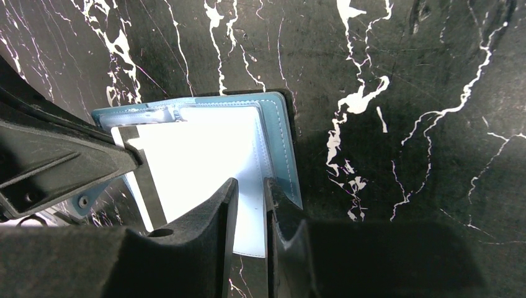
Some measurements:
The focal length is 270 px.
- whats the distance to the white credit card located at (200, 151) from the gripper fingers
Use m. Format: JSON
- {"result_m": 0.038}
